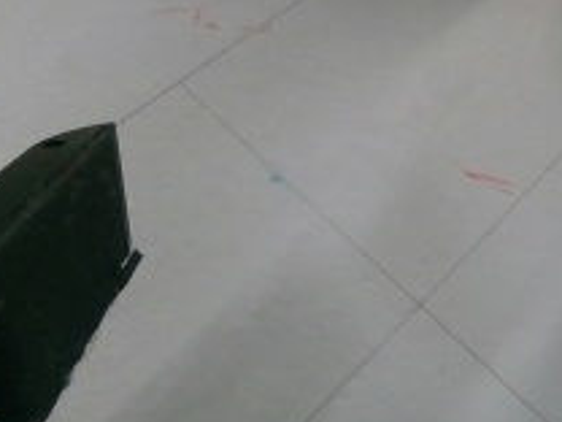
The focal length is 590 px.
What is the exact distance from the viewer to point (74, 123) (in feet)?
0.551

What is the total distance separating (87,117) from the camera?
6.64 inches

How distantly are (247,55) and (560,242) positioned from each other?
0.104 meters

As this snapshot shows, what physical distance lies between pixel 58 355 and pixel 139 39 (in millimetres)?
123

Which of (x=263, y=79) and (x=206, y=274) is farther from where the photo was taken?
(x=263, y=79)

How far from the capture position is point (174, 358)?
5.38 inches

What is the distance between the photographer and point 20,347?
0.075 m

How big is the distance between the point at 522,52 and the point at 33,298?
0.524 ft

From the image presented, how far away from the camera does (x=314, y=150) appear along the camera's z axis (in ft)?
0.535

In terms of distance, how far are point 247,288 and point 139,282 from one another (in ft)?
0.086

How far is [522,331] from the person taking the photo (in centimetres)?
13.8

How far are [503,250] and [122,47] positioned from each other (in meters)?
0.125

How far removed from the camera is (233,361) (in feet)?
0.447

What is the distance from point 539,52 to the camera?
179 millimetres

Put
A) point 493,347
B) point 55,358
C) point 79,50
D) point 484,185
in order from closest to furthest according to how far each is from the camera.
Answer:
point 55,358
point 493,347
point 484,185
point 79,50

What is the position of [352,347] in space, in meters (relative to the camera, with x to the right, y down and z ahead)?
(0.017, 0.032, 0.138)

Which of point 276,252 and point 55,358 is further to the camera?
point 276,252

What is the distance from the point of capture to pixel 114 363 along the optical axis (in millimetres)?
137

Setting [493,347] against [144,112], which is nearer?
[493,347]

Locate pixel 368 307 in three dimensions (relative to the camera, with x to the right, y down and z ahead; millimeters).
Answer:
(22, 23, 142)

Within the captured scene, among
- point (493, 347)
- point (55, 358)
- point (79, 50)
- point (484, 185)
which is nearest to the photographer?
point (55, 358)

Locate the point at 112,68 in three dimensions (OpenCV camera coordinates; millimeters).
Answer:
(-49, -42, 176)
